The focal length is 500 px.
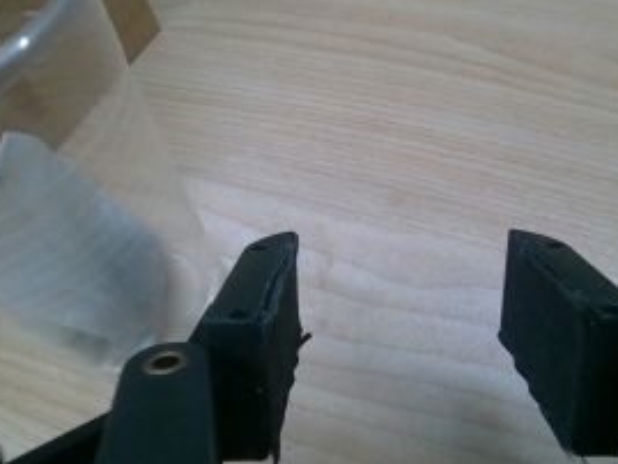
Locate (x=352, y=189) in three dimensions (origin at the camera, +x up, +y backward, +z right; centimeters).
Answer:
(1.4, -16.3, 1.5)

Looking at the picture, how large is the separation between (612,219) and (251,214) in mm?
111

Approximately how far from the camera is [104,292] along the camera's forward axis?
0.121m

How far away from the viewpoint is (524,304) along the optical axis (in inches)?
3.43

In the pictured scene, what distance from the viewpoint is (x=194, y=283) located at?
0.474 feet

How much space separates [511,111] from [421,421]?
11.1cm

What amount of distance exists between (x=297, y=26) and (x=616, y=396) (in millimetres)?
195

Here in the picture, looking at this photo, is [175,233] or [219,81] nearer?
[175,233]

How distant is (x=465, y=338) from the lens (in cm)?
12.8

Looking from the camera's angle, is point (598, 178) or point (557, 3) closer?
point (598, 178)

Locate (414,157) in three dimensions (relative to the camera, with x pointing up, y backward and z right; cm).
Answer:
(2.5, -16.6, 3.6)

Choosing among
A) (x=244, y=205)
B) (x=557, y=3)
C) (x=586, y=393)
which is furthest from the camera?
(x=557, y=3)

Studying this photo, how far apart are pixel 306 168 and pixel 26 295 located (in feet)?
0.303

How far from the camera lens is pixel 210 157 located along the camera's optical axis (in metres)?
0.182

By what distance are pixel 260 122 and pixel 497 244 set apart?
0.097m

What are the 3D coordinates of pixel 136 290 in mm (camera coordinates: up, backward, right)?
(-15, -129, -42)

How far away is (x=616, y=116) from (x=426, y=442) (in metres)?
0.126

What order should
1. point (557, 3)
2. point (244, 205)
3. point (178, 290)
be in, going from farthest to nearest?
point (557, 3) → point (244, 205) → point (178, 290)

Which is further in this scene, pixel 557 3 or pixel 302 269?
pixel 557 3

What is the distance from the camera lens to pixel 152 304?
0.134 meters

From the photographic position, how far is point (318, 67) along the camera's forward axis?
201 millimetres

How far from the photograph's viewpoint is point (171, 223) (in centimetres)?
14.1

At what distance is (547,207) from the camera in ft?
0.476
